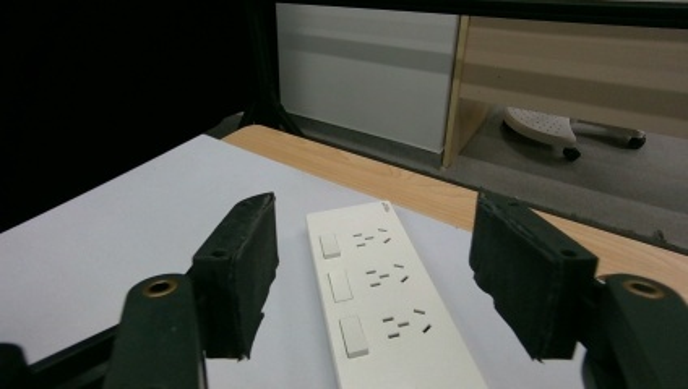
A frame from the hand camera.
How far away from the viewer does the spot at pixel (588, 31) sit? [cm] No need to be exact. around 106 cm
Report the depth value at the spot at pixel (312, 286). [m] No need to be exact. around 0.30 m
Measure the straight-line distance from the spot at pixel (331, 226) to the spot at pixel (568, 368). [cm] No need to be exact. around 21 cm
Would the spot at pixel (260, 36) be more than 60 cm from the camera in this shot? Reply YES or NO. YES
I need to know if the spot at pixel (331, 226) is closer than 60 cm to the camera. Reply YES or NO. YES
